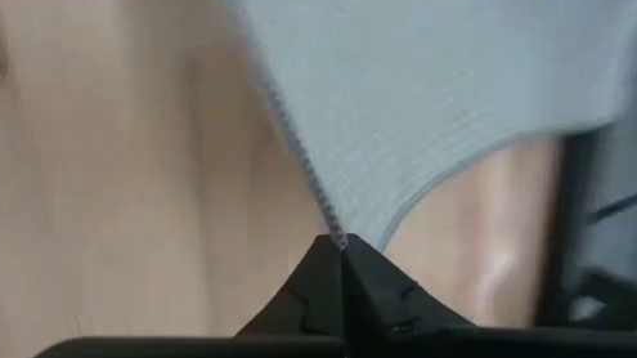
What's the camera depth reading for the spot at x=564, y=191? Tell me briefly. About 293 mm from the camera.
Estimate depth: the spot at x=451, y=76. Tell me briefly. 208 mm or so.
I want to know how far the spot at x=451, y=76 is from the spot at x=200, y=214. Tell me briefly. About 136 mm.
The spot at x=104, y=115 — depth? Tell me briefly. 132 mm, roughly.
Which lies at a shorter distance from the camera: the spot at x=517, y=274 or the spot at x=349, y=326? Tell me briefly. The spot at x=349, y=326 is nearer the lens.
